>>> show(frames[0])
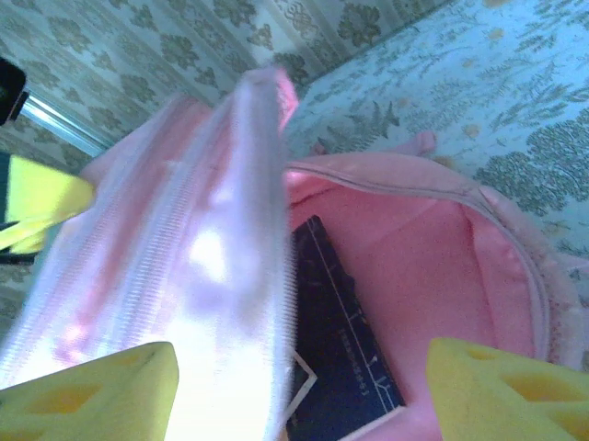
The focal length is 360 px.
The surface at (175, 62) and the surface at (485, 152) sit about five hundred fifty-six millimetres from each other.
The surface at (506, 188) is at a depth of two hundred ninety-five millimetres.
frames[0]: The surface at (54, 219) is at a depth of one hundred eighty-three millimetres.
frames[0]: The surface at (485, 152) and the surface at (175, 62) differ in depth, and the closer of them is the surface at (485, 152).
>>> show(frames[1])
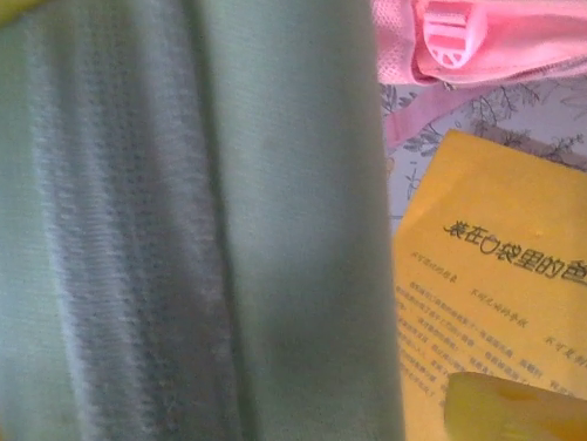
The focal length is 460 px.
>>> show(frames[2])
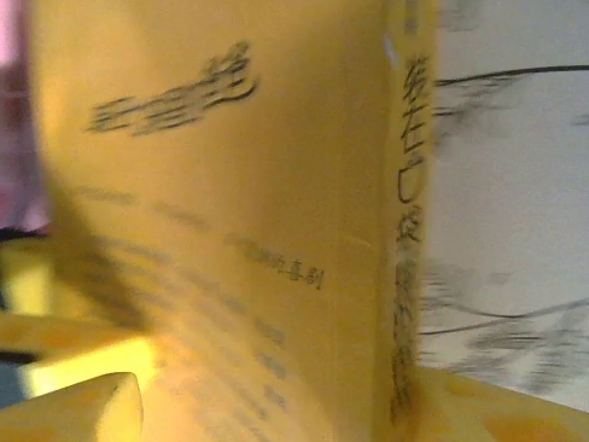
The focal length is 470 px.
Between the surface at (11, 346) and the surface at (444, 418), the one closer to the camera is the surface at (444, 418).
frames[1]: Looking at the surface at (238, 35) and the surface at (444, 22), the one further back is the surface at (444, 22).
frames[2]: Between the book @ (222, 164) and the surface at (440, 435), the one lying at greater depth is the book @ (222, 164).
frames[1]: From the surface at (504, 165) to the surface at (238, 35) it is two hundred twenty-three millimetres.
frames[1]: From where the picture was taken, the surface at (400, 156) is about three hundred thirteen millimetres away.
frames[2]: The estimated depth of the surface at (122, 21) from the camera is one hundred thirty-nine millimetres.
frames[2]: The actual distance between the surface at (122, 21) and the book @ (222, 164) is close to fifty-nine millimetres.
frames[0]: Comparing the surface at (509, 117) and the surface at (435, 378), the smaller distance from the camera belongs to the surface at (435, 378).
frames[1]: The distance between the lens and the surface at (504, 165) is two hundred thirty-nine millimetres.
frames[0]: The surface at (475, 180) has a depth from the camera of three hundred seventeen millimetres.
